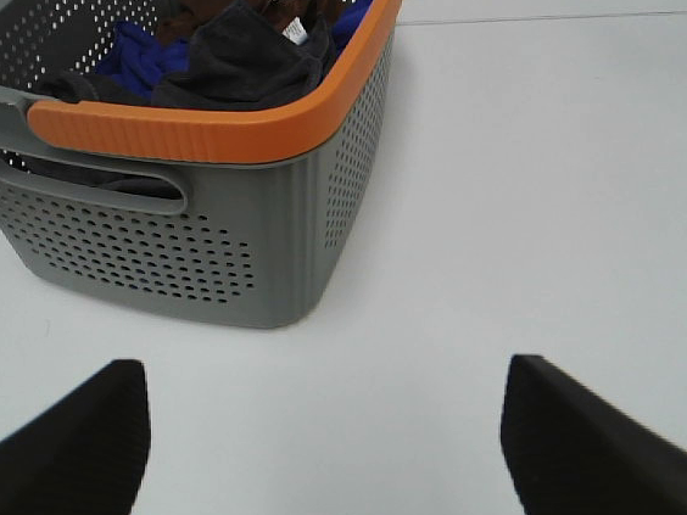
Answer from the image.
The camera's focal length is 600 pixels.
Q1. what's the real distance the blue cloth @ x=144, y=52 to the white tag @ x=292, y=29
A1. 13.3 cm

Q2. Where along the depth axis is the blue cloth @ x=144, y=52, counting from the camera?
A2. 52.5 cm

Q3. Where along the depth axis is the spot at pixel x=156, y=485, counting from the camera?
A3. 35.4 cm

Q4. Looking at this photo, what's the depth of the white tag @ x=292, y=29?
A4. 52.4 cm

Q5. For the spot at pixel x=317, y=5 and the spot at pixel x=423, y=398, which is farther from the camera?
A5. the spot at pixel x=317, y=5

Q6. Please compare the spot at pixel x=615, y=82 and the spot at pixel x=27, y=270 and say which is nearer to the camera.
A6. the spot at pixel x=27, y=270

